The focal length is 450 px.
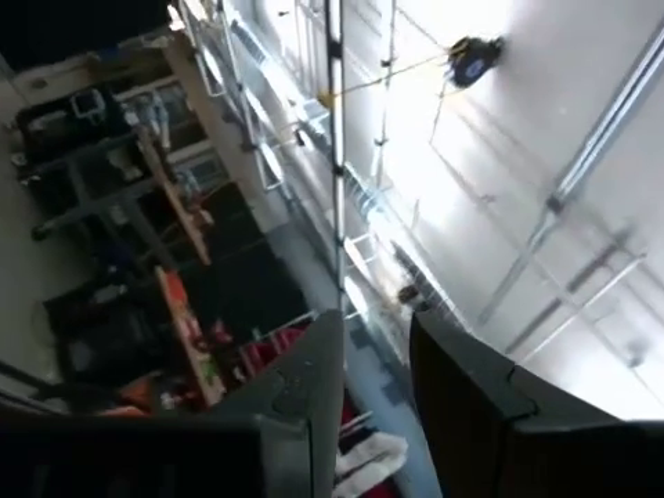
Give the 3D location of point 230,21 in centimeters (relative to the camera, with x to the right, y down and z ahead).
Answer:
(-124.7, -279.9, 552.7)

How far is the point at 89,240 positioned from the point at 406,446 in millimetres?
3634

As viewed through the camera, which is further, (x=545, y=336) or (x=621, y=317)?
(x=545, y=336)

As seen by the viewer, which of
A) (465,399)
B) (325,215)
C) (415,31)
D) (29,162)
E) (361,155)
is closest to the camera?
(465,399)

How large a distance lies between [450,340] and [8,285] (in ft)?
11.49

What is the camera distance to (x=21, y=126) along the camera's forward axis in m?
4.09

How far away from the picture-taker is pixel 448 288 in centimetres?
453.0

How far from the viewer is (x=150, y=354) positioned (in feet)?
10.58

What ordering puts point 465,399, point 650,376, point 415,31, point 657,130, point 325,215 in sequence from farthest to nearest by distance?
point 325,215 > point 415,31 > point 650,376 > point 657,130 > point 465,399

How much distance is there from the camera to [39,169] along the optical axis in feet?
12.86

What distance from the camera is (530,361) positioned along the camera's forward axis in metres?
3.84

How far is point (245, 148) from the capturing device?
5.72 metres

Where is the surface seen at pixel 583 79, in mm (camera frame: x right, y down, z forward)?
(1345, -907, 2359)

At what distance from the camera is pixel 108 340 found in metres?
3.15

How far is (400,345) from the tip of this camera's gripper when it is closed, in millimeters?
5438

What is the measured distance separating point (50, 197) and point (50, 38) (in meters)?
1.65

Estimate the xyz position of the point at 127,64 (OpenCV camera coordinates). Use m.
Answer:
(-2.310, -2.093, 5.105)

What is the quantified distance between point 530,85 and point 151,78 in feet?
14.09

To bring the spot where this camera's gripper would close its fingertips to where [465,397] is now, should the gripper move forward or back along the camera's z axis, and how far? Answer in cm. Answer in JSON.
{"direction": "back", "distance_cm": 3.8}

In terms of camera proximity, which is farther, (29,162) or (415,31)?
(29,162)

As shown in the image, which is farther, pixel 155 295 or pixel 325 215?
pixel 325 215

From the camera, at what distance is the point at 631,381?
9.622 ft

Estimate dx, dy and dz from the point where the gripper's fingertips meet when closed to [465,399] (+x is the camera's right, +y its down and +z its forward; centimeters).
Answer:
(0.9, 0.4, -3.8)

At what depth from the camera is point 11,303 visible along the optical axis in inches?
111.25

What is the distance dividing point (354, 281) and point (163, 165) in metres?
2.71

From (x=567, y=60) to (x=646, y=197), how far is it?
0.85 m

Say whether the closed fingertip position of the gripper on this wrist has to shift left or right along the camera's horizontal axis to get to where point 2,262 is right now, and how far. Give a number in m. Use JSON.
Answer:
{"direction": "left", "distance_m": 2.165}
